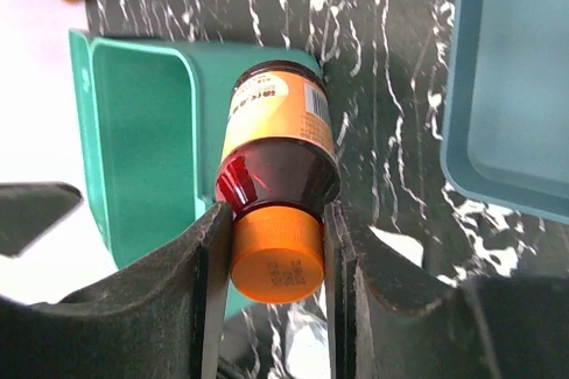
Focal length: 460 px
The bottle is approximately 4 cm in width.
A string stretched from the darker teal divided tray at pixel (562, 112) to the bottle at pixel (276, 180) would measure 19 cm.
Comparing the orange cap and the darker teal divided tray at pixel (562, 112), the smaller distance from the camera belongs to the orange cap.
